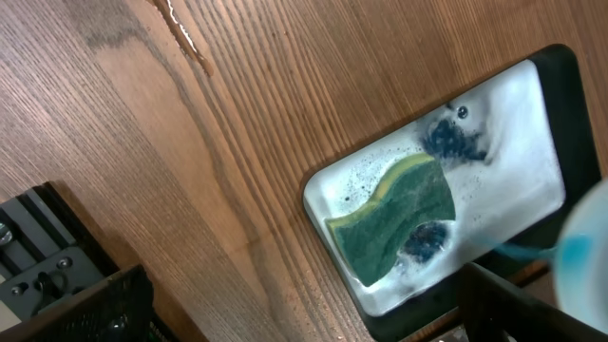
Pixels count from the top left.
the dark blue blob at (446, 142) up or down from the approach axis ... down
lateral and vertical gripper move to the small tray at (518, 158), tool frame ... 0.22 m to the right, then 0.05 m down
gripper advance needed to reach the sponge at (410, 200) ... 0.16 m
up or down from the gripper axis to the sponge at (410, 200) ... down
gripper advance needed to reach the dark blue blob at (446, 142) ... 0.21 m
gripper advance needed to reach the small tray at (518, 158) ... 0.22 m
